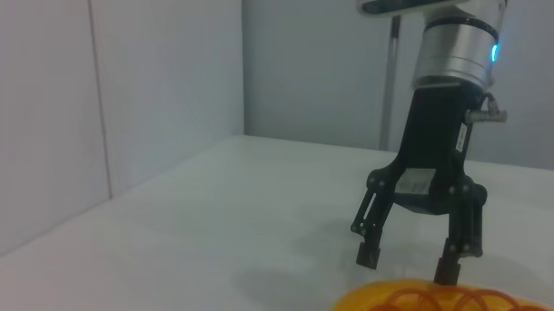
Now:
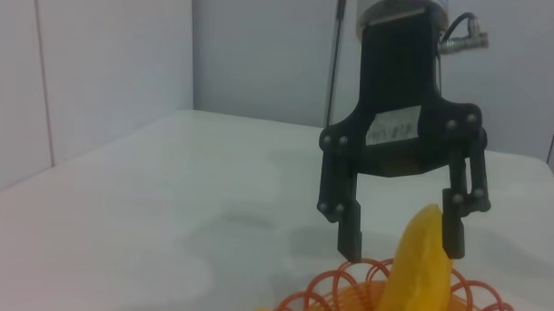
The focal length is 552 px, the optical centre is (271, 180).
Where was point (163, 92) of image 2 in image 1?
[216, 119]
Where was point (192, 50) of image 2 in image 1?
[243, 76]
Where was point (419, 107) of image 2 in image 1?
moved
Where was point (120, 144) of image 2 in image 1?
[175, 173]
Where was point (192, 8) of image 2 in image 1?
[243, 35]
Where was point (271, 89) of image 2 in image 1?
[323, 112]
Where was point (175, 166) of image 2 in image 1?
[231, 194]
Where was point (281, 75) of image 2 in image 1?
[333, 98]
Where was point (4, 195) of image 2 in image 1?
[64, 228]
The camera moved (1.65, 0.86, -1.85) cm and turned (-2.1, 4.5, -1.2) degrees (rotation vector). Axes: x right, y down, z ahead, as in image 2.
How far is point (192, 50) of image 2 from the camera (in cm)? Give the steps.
Match in image 1: (243, 76)
Lens distortion: small
Without the rotation = (243, 76) rotated by (2.1, -4.5, 1.2) degrees = (201, 53)
Parallax in x = 201 − 192 = 9 px, too small to triangulate
Depth by eye ≈ 94.1 cm
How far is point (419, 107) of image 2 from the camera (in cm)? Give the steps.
Match in image 1: it moved, so can't triangulate
Depth by eye ≈ 34.5 cm
